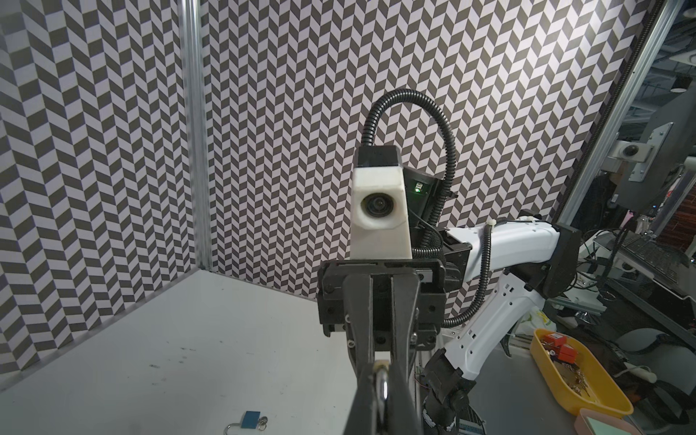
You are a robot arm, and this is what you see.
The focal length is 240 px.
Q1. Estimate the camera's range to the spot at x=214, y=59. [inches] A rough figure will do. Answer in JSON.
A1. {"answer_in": 24}

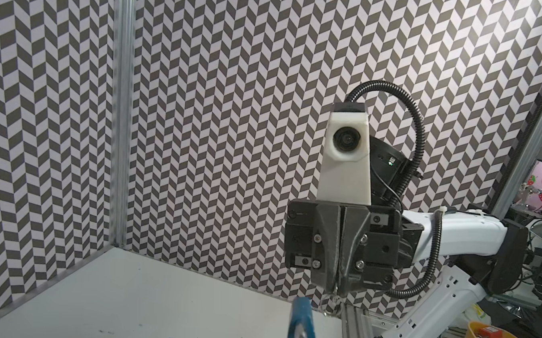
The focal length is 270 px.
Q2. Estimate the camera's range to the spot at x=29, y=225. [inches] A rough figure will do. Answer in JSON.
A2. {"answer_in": 24}

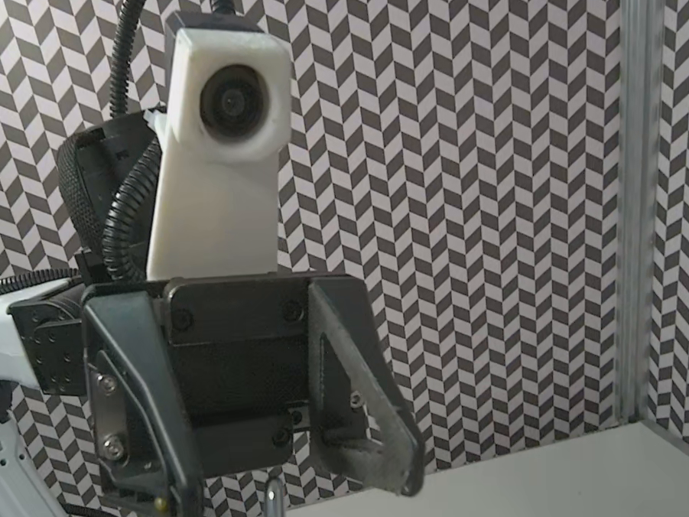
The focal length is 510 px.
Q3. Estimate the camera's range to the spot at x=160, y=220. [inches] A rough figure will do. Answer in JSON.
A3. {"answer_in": 7}

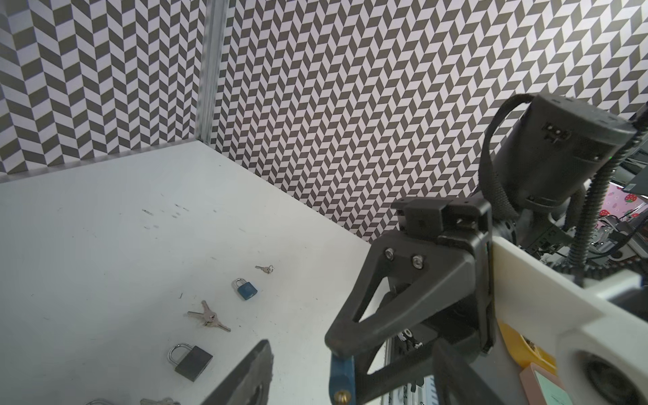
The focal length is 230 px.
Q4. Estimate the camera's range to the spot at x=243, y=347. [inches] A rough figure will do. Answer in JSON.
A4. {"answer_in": 14}

